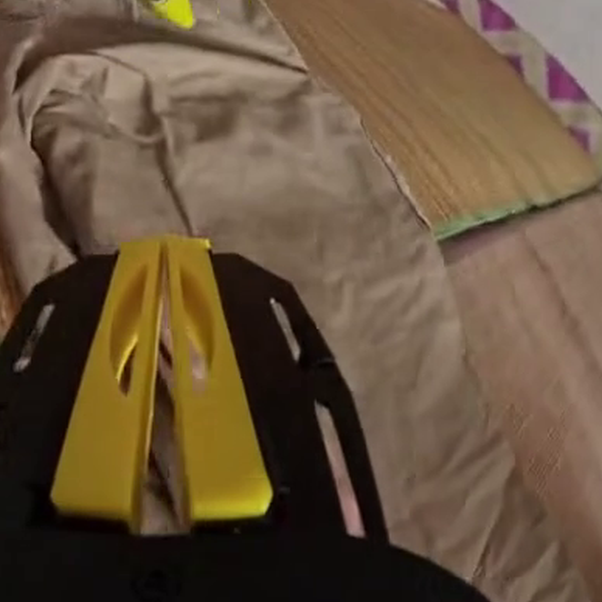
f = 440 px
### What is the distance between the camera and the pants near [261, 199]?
approx. 49 cm

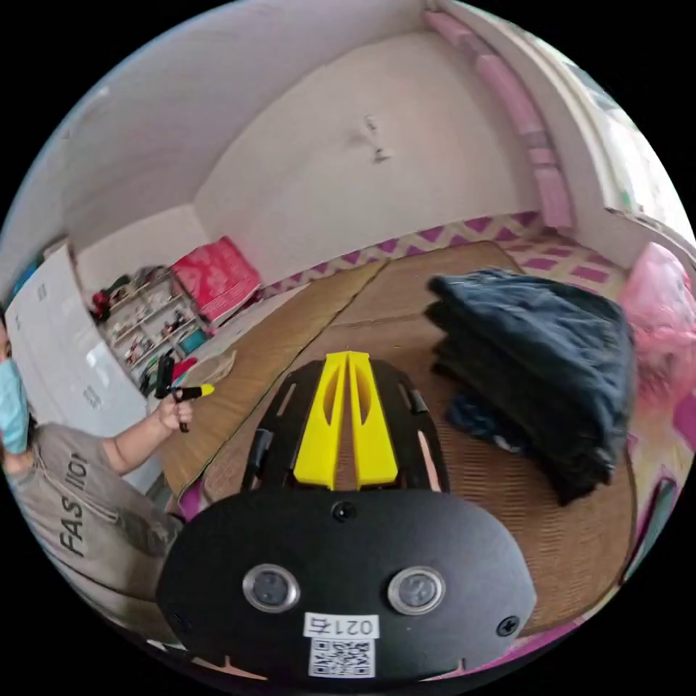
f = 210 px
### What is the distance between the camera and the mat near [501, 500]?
approx. 27 cm

